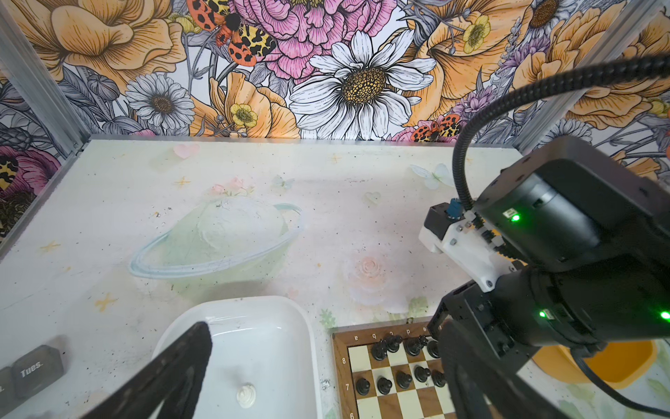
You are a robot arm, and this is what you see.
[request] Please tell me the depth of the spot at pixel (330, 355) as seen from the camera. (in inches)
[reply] approx. 12.4in
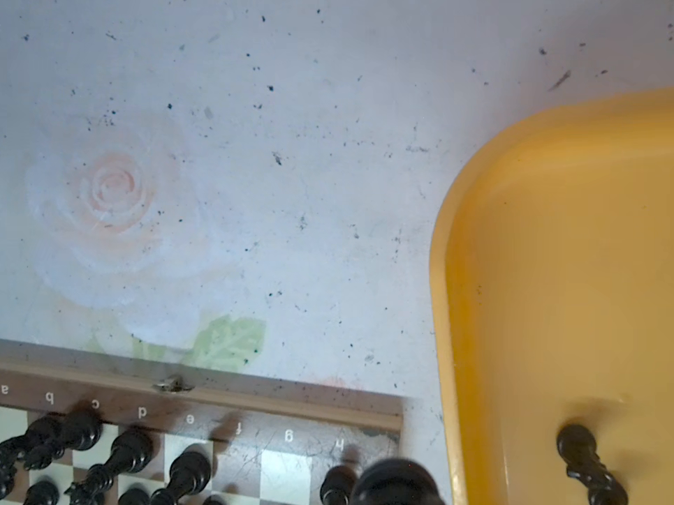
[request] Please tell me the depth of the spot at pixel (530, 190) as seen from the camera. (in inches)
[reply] approx. 7.9in
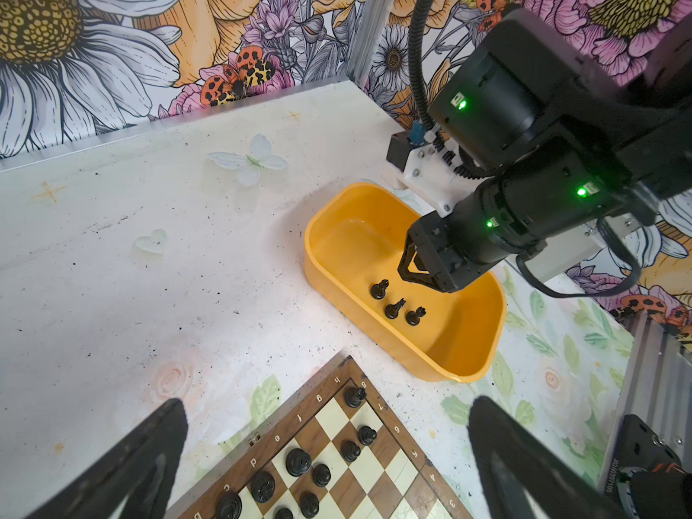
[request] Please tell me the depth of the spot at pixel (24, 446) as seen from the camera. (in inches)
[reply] approx. 9.0in
